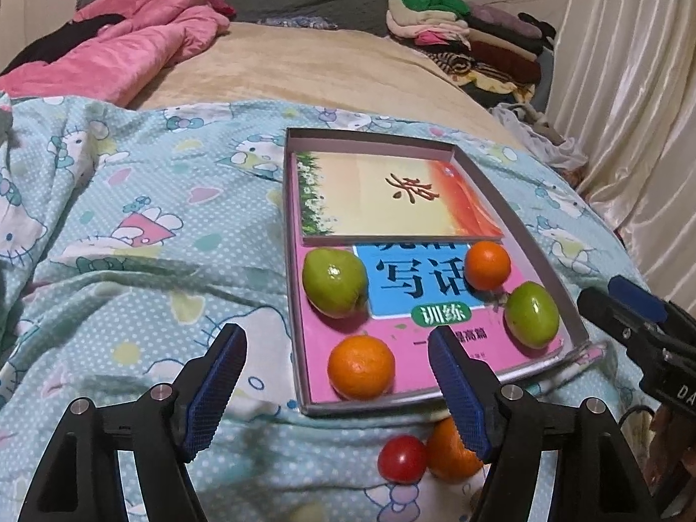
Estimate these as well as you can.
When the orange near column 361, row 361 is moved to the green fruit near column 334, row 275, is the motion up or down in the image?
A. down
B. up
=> B.
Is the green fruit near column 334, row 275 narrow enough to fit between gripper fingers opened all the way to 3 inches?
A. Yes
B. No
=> A.
